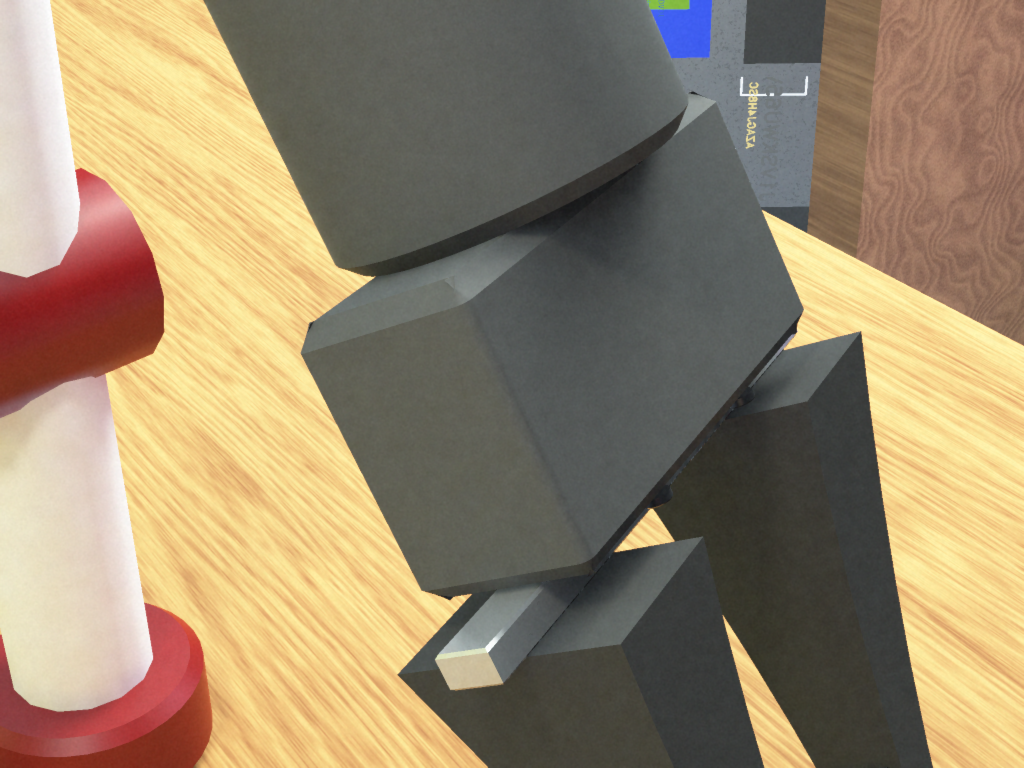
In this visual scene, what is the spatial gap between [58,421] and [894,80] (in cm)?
130.5

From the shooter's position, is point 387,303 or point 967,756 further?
point 967,756

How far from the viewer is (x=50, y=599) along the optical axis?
1.667 feet

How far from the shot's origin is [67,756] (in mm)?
519

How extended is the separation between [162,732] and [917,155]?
133.6 centimetres

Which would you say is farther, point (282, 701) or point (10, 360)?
point (282, 701)

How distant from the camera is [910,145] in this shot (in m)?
1.70

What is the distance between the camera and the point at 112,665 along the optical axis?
1.734 ft

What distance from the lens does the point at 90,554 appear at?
50.6 centimetres

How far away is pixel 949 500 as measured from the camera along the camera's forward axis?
681mm

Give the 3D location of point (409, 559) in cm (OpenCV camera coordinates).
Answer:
(-1.5, 2.6, 24.8)

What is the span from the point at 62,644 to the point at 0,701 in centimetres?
3.7

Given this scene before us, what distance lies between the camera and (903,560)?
647mm

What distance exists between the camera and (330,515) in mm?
679

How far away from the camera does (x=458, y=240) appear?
0.778ft

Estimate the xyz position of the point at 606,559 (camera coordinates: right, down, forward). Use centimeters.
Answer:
(1.4, 2.7, 25.4)

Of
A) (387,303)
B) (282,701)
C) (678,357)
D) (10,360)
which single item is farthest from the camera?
(282,701)

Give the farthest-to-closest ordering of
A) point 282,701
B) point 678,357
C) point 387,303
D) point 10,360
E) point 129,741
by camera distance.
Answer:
1. point 282,701
2. point 129,741
3. point 10,360
4. point 678,357
5. point 387,303

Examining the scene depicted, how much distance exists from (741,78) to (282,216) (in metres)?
1.65

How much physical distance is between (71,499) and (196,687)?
0.288ft

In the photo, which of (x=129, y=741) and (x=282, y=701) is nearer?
(x=129, y=741)

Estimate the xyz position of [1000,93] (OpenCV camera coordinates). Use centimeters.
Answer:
(50.9, -30.3, 174.5)

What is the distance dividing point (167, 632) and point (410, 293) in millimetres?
363
